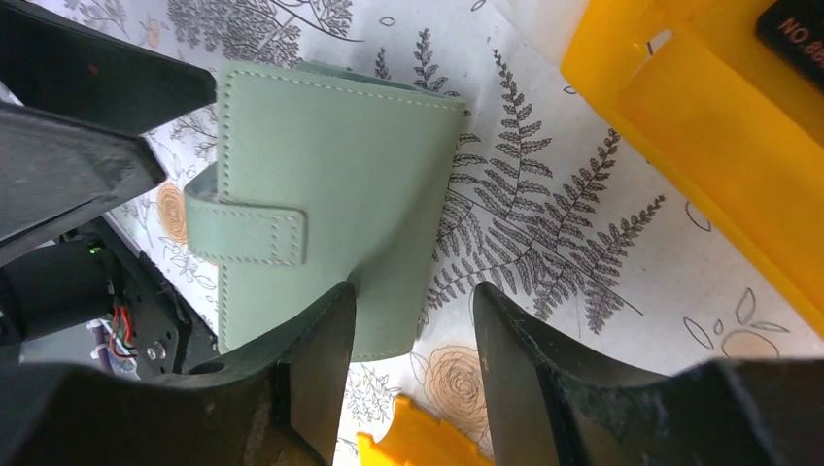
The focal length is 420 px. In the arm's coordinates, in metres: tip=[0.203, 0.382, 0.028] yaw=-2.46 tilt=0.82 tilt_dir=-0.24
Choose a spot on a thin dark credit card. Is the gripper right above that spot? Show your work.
Thin dark credit card: at (791, 21)
Where the gripper would land: (432, 278)
Gap right in the picture ≈ 0.091 m
Gap up in the picture ≈ 0.078 m
Picture right, in the arm's axes = (cos(yaw), sin(yaw)) = (cos(-2.46), sin(-2.46)) = (-0.777, -0.630)
Picture up, in the arm's axes = (-sin(yaw), cos(yaw)) = (0.630, -0.777)
Move = gap right * picture right + gap up * picture up = 0.091 * (-0.777, -0.630) + 0.078 * (0.630, -0.777) = (-0.022, -0.118) m
Target = tip + move = (0.203, 0.382) + (-0.022, -0.118) = (0.181, 0.264) m
Distance to move = sqrt((-0.022)^2 + (-0.118)^2) = 0.120 m
Lined up (within 0.02 m)? 0.120 >= 0.02, so no
